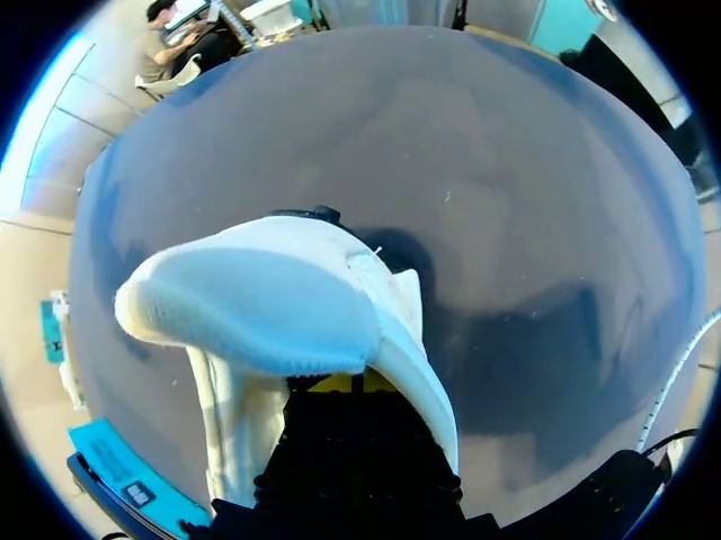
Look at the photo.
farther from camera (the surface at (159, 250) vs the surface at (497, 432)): surface at (159, 250)
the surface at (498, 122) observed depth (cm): 13
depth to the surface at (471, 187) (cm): 13
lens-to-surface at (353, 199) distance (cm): 14
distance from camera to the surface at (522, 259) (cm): 12
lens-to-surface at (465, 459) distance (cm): 12
